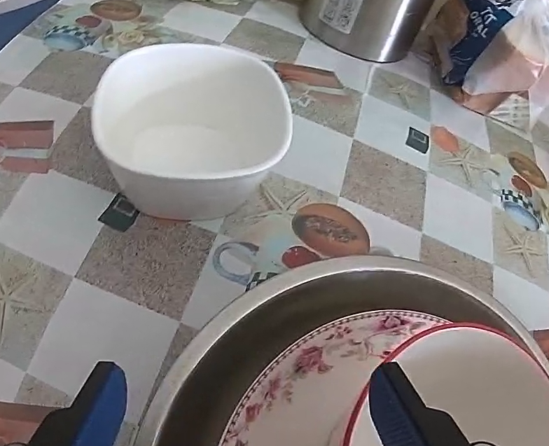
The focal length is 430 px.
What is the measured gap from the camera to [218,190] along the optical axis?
222 mm

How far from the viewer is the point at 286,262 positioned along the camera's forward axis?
0.865 ft

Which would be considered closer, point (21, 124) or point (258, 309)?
point (258, 309)

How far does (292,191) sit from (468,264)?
0.14 meters

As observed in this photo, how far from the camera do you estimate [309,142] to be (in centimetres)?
32.2

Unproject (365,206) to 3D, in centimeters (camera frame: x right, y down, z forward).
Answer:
(6.5, -1.2, 30.2)

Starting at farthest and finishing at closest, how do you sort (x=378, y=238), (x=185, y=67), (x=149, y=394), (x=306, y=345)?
(x=378, y=238) → (x=185, y=67) → (x=149, y=394) → (x=306, y=345)

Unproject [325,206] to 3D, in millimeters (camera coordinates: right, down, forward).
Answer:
(35, -12, 293)

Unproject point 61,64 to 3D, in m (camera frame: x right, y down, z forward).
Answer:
(-0.176, -0.138, 0.314)

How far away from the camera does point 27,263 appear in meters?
0.22

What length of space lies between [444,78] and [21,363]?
0.44 m

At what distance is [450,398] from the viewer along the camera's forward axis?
0.16 metres

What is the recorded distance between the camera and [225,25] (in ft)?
1.26

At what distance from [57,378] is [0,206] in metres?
0.12

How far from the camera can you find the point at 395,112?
0.37 m

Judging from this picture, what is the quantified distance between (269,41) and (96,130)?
23.4 centimetres

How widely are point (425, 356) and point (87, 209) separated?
0.21 meters

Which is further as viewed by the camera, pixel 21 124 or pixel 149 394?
pixel 21 124

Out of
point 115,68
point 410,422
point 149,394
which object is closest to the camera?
point 410,422

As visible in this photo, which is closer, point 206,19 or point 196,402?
point 196,402

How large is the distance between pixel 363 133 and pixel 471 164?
0.11 meters

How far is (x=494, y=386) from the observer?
160 mm

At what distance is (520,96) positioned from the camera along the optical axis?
0.37m
